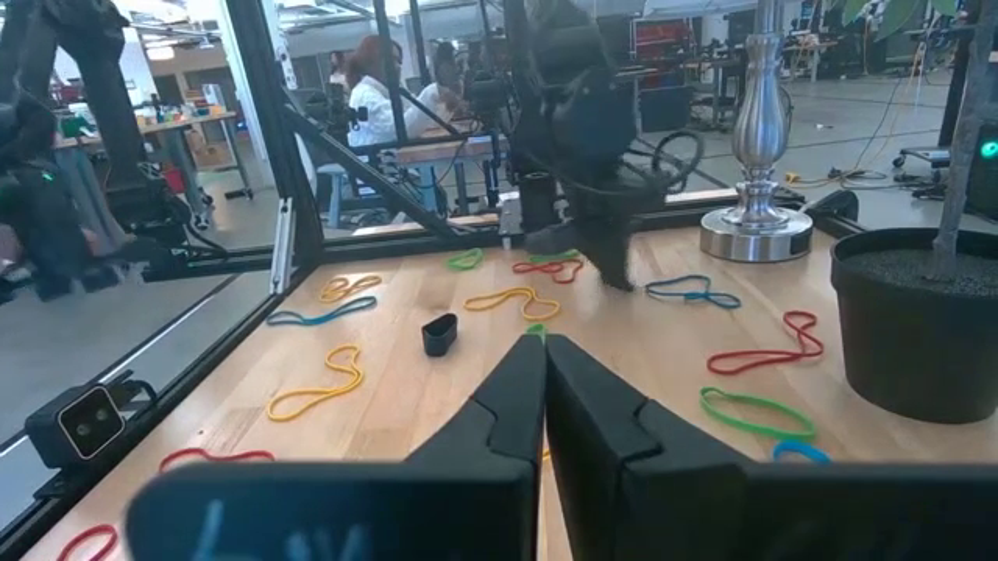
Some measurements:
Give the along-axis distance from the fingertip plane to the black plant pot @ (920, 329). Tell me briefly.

17.3 centimeters along the approach axis.

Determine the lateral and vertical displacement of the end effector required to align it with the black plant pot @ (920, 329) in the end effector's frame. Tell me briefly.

It's 23.8 centimeters right and 7.7 centimeters down.

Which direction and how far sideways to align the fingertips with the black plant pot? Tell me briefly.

Should be 23.8 centimeters right.

